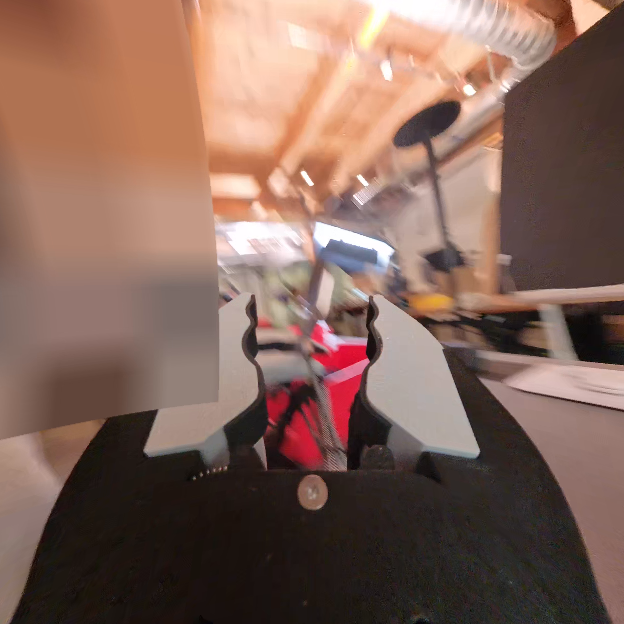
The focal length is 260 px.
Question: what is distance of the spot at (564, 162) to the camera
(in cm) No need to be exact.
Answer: About 44 cm.

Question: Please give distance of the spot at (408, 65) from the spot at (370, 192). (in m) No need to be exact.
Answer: About 2.32 m.

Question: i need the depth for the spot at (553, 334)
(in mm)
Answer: About 477 mm.

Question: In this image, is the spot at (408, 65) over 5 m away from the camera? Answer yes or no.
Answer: No.

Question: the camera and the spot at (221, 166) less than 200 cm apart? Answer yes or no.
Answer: No.

